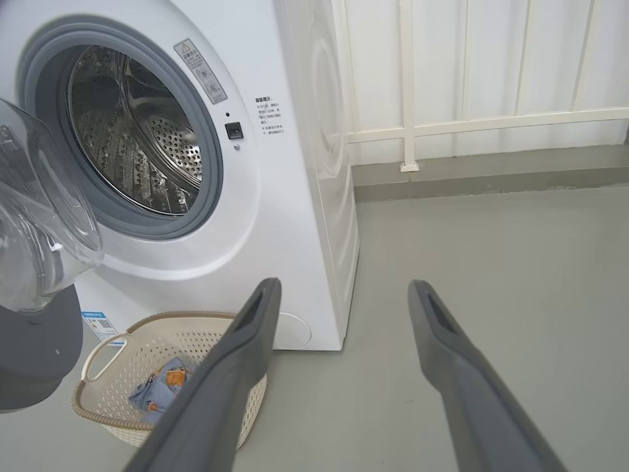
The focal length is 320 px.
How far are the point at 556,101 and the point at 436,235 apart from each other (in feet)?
2.004

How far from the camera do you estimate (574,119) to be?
981 mm

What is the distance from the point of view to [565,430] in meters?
0.430

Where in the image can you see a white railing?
(505, 118)

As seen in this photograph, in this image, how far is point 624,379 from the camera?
0.469 meters

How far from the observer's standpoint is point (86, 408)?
19.55 inches

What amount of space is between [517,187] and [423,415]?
0.874 metres

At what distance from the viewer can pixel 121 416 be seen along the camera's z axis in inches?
22.01

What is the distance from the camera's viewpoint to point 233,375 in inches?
2.92

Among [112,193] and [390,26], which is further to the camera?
[390,26]

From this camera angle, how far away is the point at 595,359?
1.663 ft

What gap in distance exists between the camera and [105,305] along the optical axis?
0.675m

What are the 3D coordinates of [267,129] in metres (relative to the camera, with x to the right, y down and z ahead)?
(-0.060, -0.136, 0.417)

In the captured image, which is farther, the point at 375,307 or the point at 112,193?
the point at 375,307

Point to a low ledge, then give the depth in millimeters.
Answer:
(538, 171), 1009 millimeters

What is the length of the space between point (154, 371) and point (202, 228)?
31.8 centimetres

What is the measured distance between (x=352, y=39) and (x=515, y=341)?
39.81 inches

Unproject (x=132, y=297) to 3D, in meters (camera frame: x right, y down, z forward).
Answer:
(-0.353, 0.119, 0.643)

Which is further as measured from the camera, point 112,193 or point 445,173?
point 445,173
